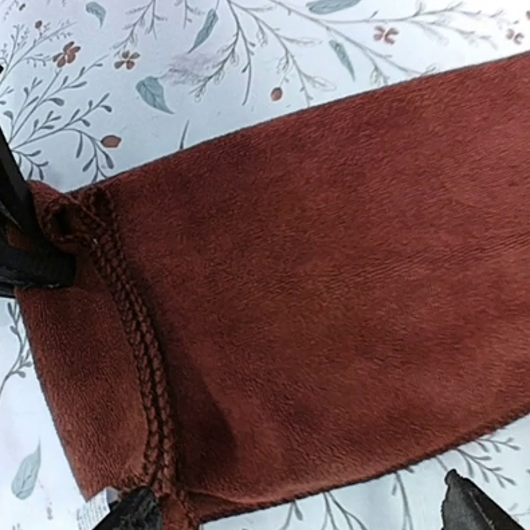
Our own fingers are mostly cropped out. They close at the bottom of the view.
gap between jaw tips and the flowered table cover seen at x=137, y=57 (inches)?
9.1
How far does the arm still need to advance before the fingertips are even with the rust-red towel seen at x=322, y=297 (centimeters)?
8.6
